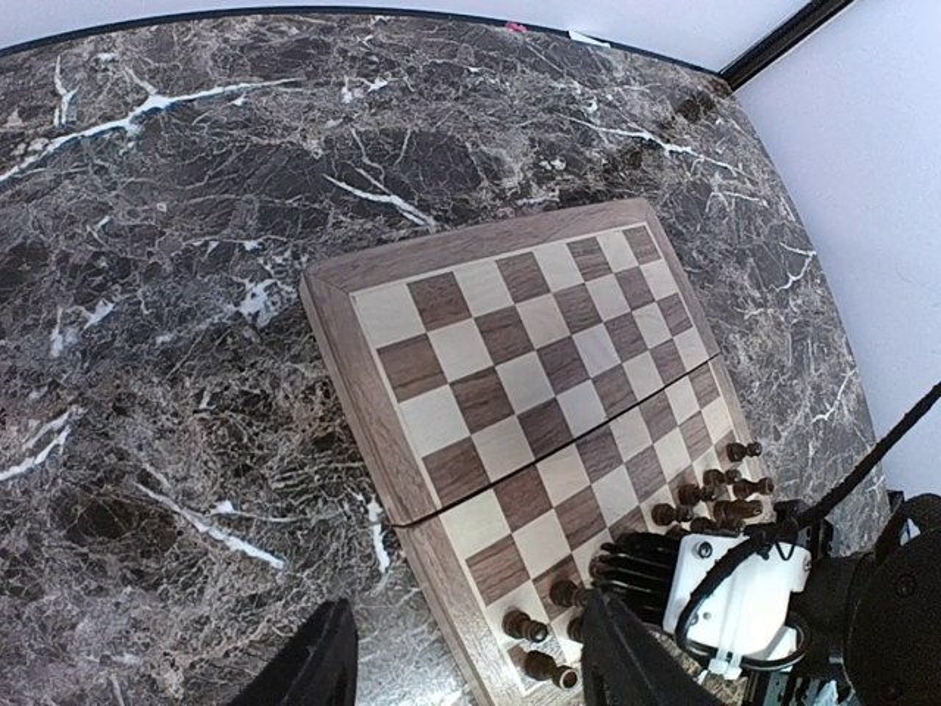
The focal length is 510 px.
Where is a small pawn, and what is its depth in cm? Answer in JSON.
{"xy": [743, 489], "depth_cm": 33.7}
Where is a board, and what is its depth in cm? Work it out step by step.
Position in the image: (481, 344)
Endpoints: (468, 229), (559, 448)
Size in pixels = √((559 − 468)² + (448 − 229)²) = 237 px
Real size ≈ 14.1 cm
Distance = focal length × real size ÷ size in pixels = 510 × 14.1 ÷ 237 = 30.3 cm
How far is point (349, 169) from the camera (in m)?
0.308
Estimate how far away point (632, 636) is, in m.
0.073
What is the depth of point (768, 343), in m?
0.457
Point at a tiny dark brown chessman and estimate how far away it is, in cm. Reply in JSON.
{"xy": [521, 625], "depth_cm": 23.5}
